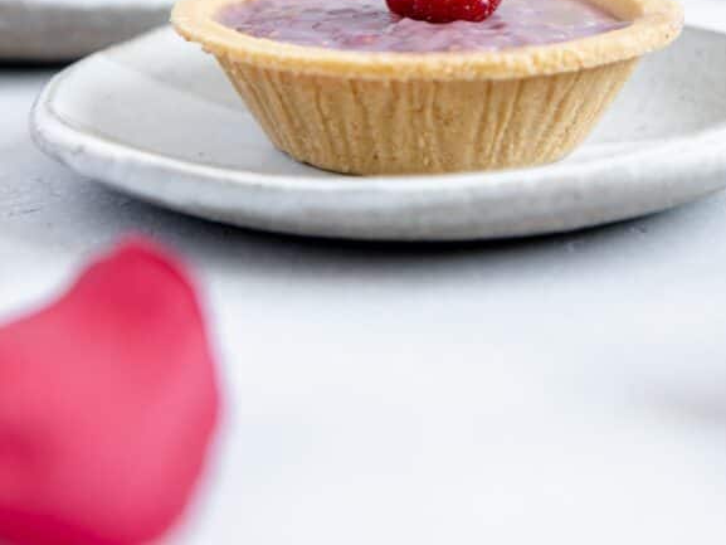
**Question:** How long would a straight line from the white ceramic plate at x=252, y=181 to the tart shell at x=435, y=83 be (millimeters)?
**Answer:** 38 mm.

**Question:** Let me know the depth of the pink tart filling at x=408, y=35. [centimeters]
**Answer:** 44.3 cm.

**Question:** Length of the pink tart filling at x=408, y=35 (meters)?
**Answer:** 0.065 m.

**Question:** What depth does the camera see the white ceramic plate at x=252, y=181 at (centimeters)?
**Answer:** 40.5 cm.

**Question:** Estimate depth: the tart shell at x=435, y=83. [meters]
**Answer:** 0.430 m.

